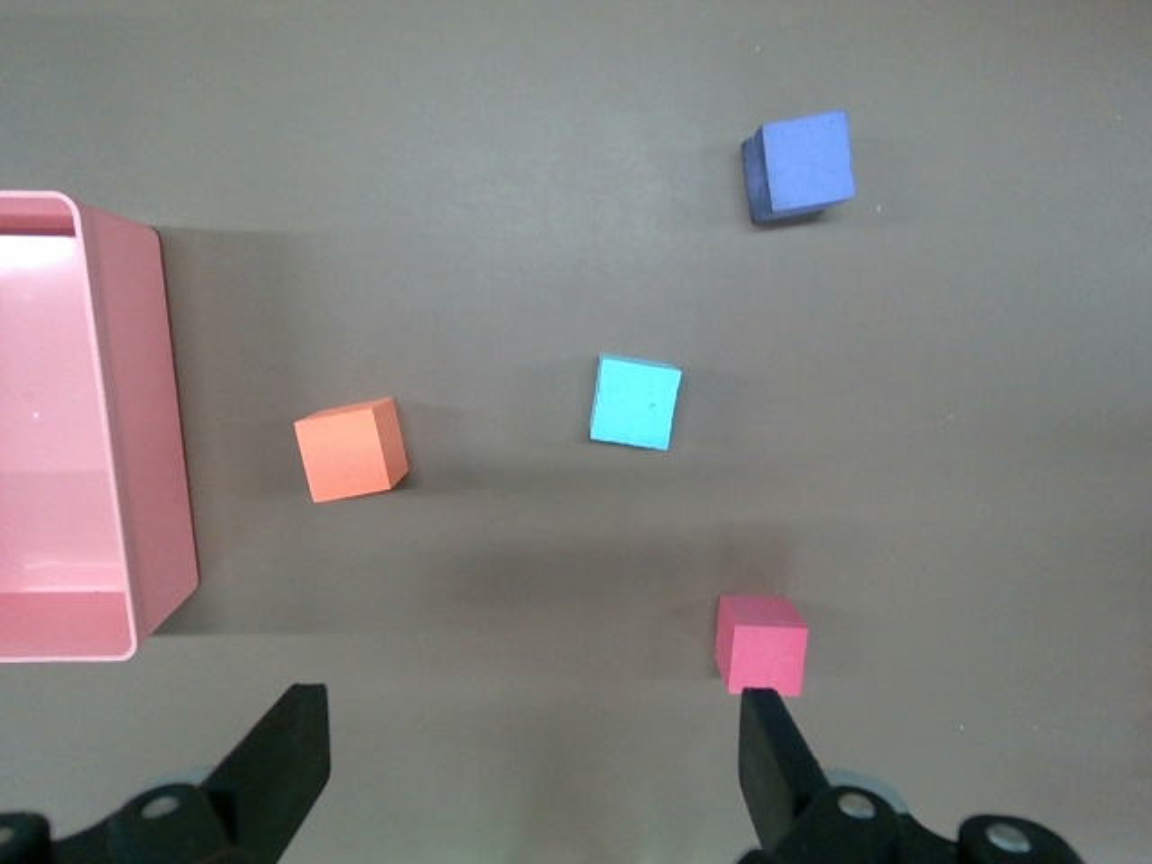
[INFO] the small sky-blue foam cube near (634, 405) range from camera: 50.8 centimeters
[INFO] the block near (353, 454) width (real): 7.5 centimeters
[INFO] the pink bin depth estimate: 58.5 centimeters
[INFO] required jaw opening for the small sky-blue foam cube near (634, 405): 5.9 centimeters
[INFO] distance from camera to the block near (353, 454): 51.0 centimeters
